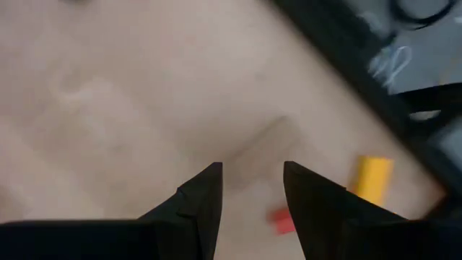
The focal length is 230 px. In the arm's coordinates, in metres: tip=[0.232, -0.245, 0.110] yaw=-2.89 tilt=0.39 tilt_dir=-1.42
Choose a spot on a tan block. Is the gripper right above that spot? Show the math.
Tan block: pixel (262, 146)
Spot straight below the gripper: (238, 153)
Error right in the picture: about 0.022 m
Error up in the picture: about 0.007 m
Picture right, in the arm's axes = (cos(yaw), sin(yaw)) = (cos(-2.89), sin(-2.89)) = (-0.969, -0.249)
Picture up, in the arm's axes = (-sin(yaw), cos(yaw)) = (0.249, -0.969)
Move = error right * picture right + error up * picture up = 0.022 * (-0.969, -0.249) + 0.007 * (0.249, -0.969) = (-0.020, -0.012) m
Goal = tip + move = (0.232, -0.245) + (-0.020, -0.012) = (0.212, -0.257) m
Length of the move = sqrt((-0.020)^2 + (-0.012)^2) = 0.023 m
Lined up (within 0.02 m)? 0.023 >= 0.02, so no
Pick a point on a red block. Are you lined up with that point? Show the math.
Red block: pixel (281, 219)
Spot straight below the gripper: (238, 153)
Error right in the picture: about 0.041 m
Error up in the picture: about -0.062 m
Picture right, in the arm's axes = (cos(yaw), sin(yaw)) = (cos(-2.89), sin(-2.89)) = (-0.969, -0.249)
Picture up, in the arm's axes = (-sin(yaw), cos(yaw)) = (0.249, -0.969)
Move = error right * picture right + error up * picture up = 0.041 * (-0.969, -0.249) + (-0.062) * (0.249, -0.969) = (-0.055, 0.050) m
Goal = tip + move = (0.232, -0.245) + (-0.055, 0.050) = (0.177, -0.195) m
Length of the move = sqrt((-0.055)^2 + 0.050^2) = 0.074 m
Lined up (within 0.02 m)? 0.074 >= 0.02, so no
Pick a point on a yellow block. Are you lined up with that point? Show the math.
Yellow block: pixel (373, 179)
Spot straight below the gripper: (238, 153)
Error right in the picture: about 0.125 m
Error up in the picture: about -0.023 m
Picture right, in the arm's axes = (cos(yaw), sin(yaw)) = (cos(-2.89), sin(-2.89)) = (-0.969, -0.249)
Picture up, in the arm's axes = (-sin(yaw), cos(yaw)) = (0.249, -0.969)
Move = error right * picture right + error up * picture up = 0.125 * (-0.969, -0.249) + (-0.023) * (0.249, -0.969) = (-0.127, -0.009) m
Goal = tip + move = (0.232, -0.245) + (-0.127, -0.009) = (0.105, -0.254) m
Length of the move = sqrt((-0.127)^2 + (-0.009)^2) = 0.127 m
Lined up (within 0.02 m)? 0.127 >= 0.02, so no
